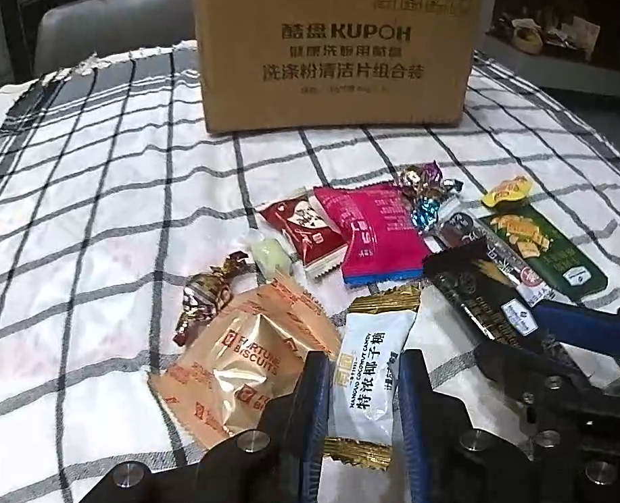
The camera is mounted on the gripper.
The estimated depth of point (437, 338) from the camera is 198 mm.
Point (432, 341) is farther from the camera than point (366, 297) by 60 mm.
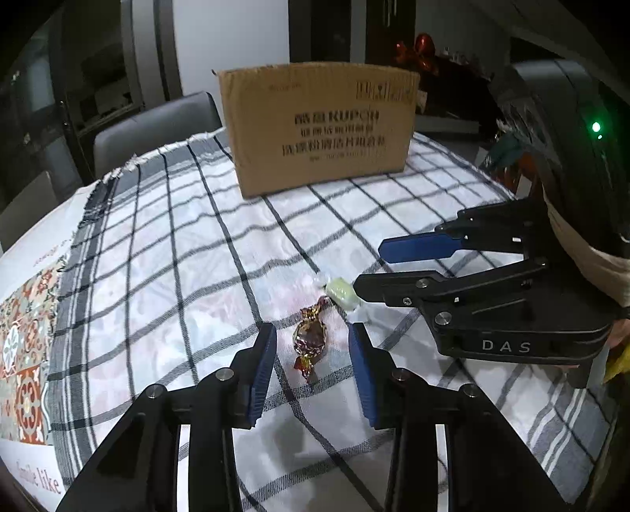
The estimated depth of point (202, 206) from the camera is 270 mm.
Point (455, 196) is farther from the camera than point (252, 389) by 214 mm.
